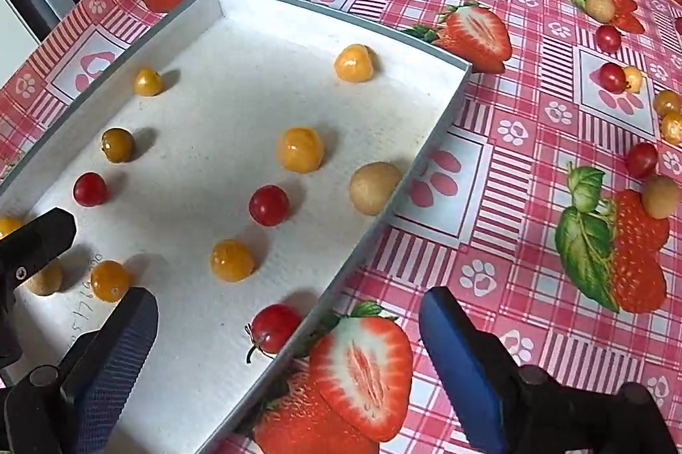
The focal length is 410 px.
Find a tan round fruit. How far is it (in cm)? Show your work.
Location: (371, 185)
Edges: (357, 210), (385, 162)
Apparent size = sqrt((385 - 357)**2 + (210 - 162)**2) = 56 px
Actual size ~ 2.6 cm
Depth = focal length * actual size / apparent size = 410 * 2.6 / 56 = 19.0 cm
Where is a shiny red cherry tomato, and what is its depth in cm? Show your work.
Location: (269, 205)
Edges: (248, 206), (289, 206)
Apparent size = 289 - 248 = 41 px
Actual size ~ 2.0 cm
Depth = focal length * actual size / apparent size = 410 * 2.0 / 41 = 20.0 cm
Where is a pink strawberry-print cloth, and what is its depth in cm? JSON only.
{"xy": [474, 226], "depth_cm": 19.3}
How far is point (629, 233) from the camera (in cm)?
16.8
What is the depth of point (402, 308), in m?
0.18
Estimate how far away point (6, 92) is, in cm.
24.8
